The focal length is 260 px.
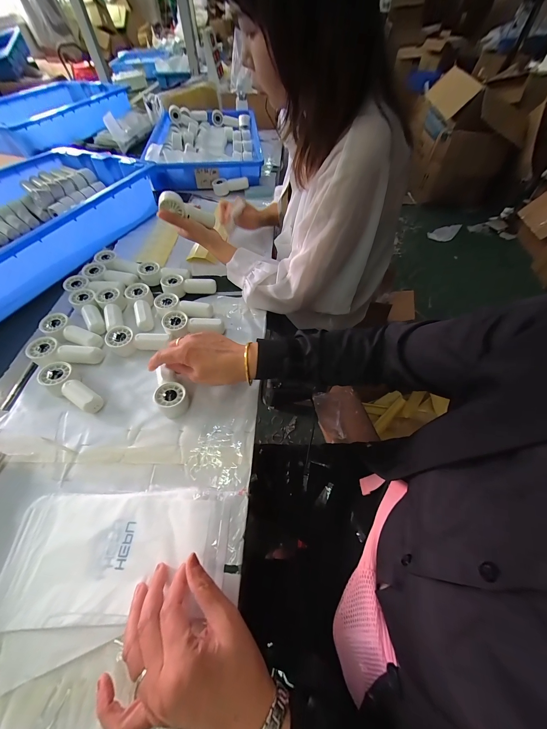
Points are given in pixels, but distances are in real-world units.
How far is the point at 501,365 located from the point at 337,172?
0.336m

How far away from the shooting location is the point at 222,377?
14.55 inches

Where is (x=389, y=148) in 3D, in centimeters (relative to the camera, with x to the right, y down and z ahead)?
(16.8, -31.3, 37.7)

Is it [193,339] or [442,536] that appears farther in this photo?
[193,339]

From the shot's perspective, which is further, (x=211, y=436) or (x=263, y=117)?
(x=263, y=117)

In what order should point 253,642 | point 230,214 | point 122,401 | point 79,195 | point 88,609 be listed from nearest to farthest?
point 253,642
point 88,609
point 122,401
point 230,214
point 79,195

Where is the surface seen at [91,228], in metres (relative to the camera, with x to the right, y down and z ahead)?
(-0.430, -0.321, 0.617)

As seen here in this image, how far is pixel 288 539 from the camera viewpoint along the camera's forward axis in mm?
473

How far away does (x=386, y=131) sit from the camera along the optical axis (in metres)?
0.370

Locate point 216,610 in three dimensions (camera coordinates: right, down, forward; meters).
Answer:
(-0.054, 0.234, 0.247)

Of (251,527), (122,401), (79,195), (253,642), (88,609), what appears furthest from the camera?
(79,195)

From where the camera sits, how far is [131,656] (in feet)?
0.762

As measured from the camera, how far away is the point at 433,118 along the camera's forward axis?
1.883 m

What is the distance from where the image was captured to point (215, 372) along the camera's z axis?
0.367 meters

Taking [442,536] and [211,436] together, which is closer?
[442,536]

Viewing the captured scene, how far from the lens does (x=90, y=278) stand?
0.553 meters

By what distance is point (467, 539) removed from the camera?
7.41 inches

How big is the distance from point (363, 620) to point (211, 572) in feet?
0.596

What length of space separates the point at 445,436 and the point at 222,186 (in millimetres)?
910

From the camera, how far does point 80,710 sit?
242 millimetres

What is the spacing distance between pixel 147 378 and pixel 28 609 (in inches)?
11.47

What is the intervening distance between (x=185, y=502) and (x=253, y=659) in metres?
0.163

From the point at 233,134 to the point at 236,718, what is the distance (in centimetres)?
149.4
